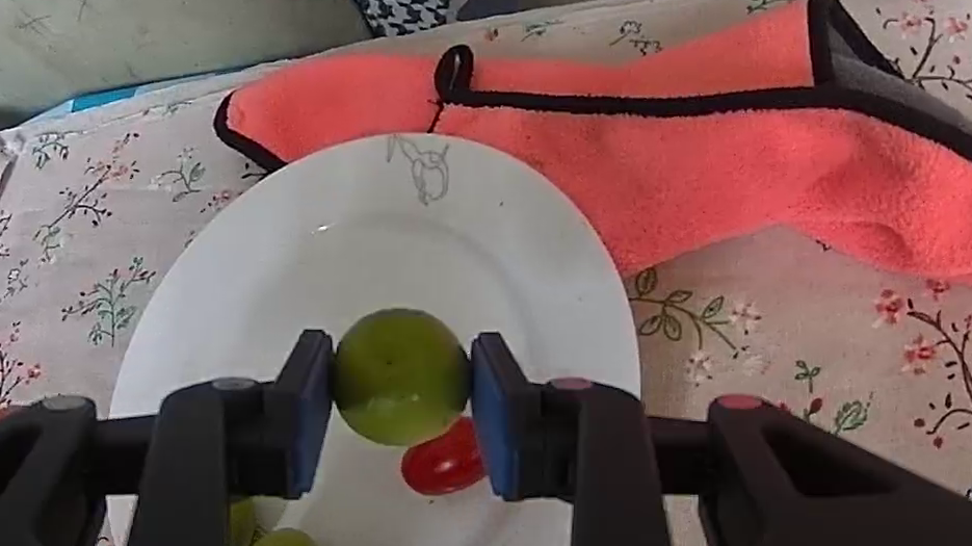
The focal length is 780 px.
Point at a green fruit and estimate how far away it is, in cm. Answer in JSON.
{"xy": [398, 371], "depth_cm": 13.4}
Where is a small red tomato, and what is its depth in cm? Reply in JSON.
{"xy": [445, 466], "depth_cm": 21.3}
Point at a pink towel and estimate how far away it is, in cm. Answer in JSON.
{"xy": [780, 119], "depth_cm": 19.5}
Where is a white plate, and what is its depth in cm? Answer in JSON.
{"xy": [456, 231], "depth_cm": 26.3}
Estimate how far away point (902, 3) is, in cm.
24.9
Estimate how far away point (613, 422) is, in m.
0.086
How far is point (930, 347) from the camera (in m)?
0.185
